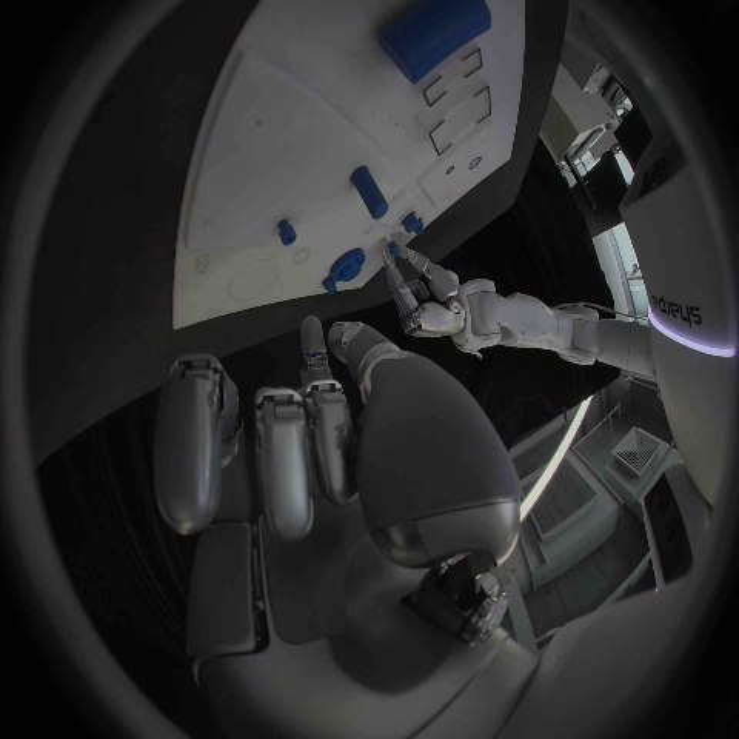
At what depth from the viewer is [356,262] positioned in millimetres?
306

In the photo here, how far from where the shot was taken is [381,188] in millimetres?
193

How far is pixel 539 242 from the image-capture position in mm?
950

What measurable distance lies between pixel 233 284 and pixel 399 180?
0.205 meters

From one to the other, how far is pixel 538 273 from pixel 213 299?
1.594 meters

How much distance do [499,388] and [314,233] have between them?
4.653ft

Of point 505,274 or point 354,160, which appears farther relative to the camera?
point 505,274

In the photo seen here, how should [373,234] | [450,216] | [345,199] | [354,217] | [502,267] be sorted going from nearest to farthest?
[345,199] → [354,217] → [373,234] → [450,216] → [502,267]

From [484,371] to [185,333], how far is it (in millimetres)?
1381

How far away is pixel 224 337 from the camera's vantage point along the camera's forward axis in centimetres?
27.2

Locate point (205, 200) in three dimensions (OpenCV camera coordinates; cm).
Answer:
(-9.5, -8.1, 8.6)

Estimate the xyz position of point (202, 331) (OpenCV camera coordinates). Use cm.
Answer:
(-21.1, -3.9, 21.9)

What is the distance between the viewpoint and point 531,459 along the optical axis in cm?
207.1

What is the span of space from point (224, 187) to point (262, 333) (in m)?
0.288

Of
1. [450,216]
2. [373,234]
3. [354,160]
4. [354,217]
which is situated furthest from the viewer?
[450,216]

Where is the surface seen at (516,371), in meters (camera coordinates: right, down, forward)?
(1.028, 0.016, 1.180)

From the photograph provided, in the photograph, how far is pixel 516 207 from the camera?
0.944 meters

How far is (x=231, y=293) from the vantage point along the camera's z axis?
19.9 centimetres

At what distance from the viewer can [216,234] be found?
0.366ft

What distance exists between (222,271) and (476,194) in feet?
1.506

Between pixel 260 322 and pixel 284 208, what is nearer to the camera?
pixel 284 208

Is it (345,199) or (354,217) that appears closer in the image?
(345,199)

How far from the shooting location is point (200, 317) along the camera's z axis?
0.627 feet
